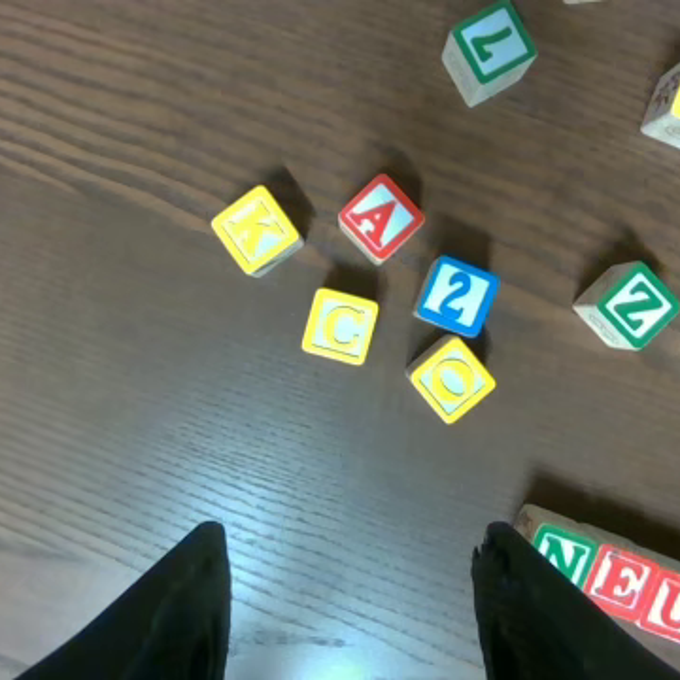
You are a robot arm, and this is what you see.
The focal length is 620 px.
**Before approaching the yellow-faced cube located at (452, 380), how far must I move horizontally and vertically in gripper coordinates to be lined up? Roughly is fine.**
It's 5 cm right and 7 cm down in the gripper's frame.

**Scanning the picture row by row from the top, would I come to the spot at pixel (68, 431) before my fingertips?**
Yes.

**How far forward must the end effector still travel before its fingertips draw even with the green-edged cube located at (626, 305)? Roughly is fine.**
I'd say 19 cm.

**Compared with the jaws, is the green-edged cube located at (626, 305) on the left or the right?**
My answer: right.

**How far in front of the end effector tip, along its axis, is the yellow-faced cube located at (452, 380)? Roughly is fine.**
The yellow-faced cube located at (452, 380): 17 cm.

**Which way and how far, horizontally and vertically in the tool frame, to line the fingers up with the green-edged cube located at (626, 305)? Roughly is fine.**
To line the gripper up with the green-edged cube located at (626, 305) in its own frame, it should move 13 cm right and 4 cm down.

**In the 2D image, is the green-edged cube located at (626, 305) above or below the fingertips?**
In the 2D image, the green-edged cube located at (626, 305) is above the fingertips.

